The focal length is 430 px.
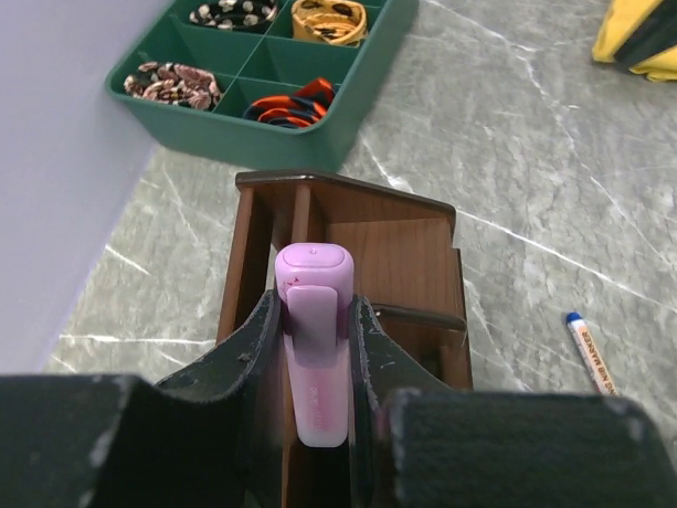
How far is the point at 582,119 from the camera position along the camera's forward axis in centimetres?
40.1

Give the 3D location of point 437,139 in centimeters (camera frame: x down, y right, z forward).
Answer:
(-11.1, 9.6, 41.7)

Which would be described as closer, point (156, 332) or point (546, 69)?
point (156, 332)

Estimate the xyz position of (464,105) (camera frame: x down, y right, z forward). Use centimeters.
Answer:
(-14.9, 12.7, 43.2)

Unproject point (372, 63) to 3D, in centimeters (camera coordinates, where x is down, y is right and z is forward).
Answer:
(-17.9, 3.2, 40.4)

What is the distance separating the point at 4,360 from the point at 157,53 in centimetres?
32.4

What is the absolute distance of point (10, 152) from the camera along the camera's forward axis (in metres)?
0.33

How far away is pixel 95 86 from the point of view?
39.9 cm

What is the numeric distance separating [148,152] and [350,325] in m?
0.43

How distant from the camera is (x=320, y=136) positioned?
1.152ft

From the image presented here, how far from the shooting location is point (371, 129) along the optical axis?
0.44 metres

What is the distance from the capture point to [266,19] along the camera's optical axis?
0.43m

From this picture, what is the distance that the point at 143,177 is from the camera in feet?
1.50

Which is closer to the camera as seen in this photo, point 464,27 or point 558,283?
point 558,283

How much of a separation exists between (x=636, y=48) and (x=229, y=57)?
0.42 metres

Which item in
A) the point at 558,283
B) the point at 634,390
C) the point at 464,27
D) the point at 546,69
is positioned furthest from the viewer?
the point at 464,27

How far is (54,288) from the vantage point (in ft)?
1.26

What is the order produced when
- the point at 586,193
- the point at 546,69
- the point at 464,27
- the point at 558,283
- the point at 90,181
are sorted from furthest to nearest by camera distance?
the point at 464,27 > the point at 546,69 > the point at 90,181 > the point at 586,193 > the point at 558,283

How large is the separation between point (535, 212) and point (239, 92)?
0.958 feet

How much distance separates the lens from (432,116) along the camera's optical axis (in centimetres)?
43.2

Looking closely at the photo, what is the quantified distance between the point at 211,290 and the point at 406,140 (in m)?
0.23

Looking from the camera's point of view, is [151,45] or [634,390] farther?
[151,45]

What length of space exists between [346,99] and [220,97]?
124 millimetres
